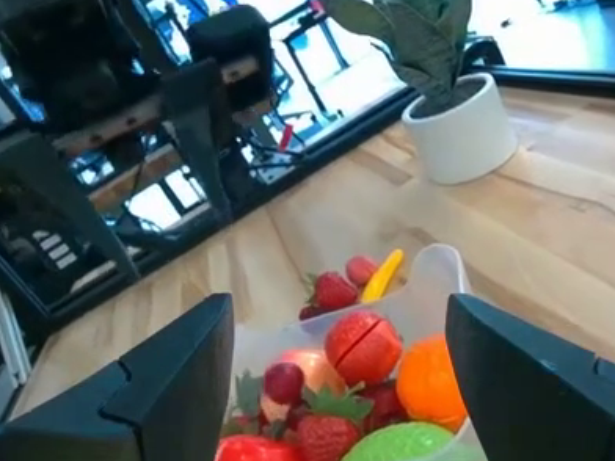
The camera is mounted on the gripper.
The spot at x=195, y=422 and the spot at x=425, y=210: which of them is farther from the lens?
the spot at x=425, y=210
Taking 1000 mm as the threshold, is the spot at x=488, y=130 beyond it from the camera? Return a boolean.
false
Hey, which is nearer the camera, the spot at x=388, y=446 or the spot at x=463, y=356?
the spot at x=463, y=356
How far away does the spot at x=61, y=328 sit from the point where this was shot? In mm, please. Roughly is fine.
762 mm
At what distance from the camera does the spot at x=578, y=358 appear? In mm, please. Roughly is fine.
76 mm
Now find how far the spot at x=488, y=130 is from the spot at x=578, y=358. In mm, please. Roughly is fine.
449 mm
